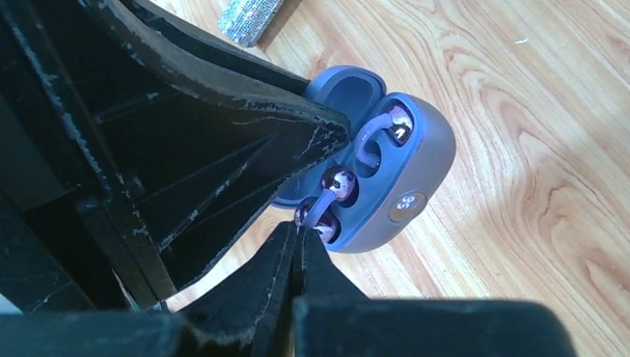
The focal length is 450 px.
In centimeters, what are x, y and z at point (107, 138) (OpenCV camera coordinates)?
(-3.9, -0.8, 8.4)

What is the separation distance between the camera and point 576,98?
0.26 metres

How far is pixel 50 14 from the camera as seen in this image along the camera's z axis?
61 millimetres

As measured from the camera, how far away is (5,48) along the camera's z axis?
0.188 feet

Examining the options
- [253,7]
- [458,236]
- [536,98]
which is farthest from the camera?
[253,7]

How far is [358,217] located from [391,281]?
0.601 ft

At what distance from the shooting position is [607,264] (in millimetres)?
243

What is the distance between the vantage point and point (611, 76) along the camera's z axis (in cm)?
24.9

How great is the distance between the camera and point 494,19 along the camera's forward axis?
0.954ft

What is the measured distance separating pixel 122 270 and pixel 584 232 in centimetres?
24.8

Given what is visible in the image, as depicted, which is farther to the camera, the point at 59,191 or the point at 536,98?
the point at 536,98

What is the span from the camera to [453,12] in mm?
308

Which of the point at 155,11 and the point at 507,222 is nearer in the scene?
the point at 155,11

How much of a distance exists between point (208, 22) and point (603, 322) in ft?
1.41

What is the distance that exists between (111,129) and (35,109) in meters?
0.02

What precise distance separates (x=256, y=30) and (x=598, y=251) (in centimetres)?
31.0

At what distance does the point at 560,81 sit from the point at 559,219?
8.2 cm

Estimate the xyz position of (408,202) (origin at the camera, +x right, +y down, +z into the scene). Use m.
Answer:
(0.032, 0.008, 0.154)

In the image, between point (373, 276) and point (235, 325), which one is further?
point (373, 276)

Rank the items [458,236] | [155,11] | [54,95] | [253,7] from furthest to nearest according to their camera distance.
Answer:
[253,7] → [458,236] → [155,11] → [54,95]

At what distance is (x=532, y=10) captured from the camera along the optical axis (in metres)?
0.28

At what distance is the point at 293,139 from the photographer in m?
0.13

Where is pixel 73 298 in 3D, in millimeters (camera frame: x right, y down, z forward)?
(-49, 24, 89)
